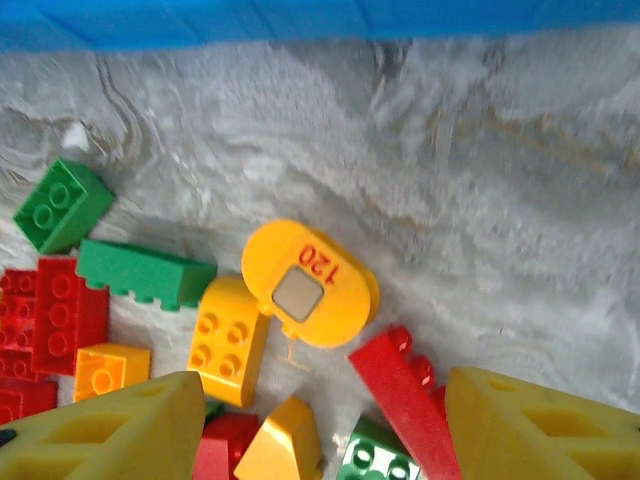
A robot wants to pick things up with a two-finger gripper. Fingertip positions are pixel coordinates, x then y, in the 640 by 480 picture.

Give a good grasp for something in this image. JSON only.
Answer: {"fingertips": [[275, 333], [358, 230]]}

